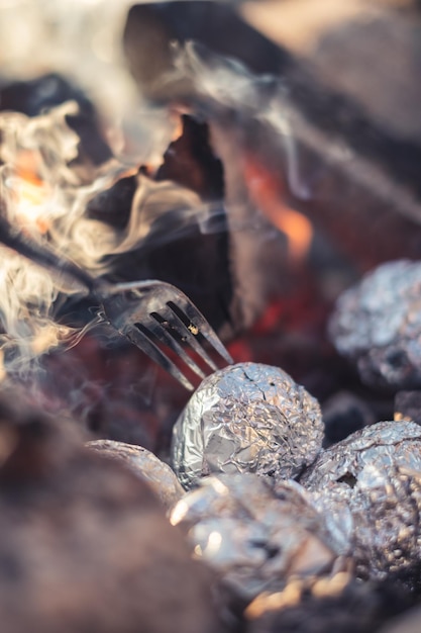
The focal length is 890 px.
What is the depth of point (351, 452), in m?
0.330
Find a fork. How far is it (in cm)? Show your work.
Location: (163, 325)
Endpoints: (107, 286), (230, 363)
Size in the image = √((230 − 107)² + (363 − 286)²) = 145 px
True size ≈ 6.0 cm
Distance from the camera = focal length × true size / size in the image = 890 × 6.0 / 145 = 36.8 cm
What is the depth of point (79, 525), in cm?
26.0
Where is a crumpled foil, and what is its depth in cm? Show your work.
Location: (254, 533)
Endpoints: (176, 507), (337, 559)
Size in the image = √((337 − 176)² + (559 − 507)²) = 169 px
True size ≈ 5.4 cm
Distance from the camera = focal length × true size / size in the image = 890 × 5.4 / 169 = 28.4 cm
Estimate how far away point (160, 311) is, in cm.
36.8
